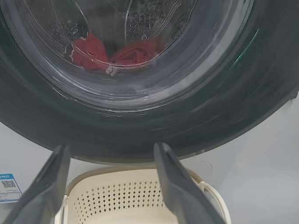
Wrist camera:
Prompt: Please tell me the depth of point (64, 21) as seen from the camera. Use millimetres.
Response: 324 mm.

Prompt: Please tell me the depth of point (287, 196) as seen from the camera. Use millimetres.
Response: 601 mm.

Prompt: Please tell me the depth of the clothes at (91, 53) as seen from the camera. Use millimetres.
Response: 367 mm.

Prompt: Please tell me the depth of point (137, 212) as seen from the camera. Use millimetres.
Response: 478 mm.

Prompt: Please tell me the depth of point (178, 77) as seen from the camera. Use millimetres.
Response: 348 mm.

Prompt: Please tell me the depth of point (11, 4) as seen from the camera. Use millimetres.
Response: 238 mm.

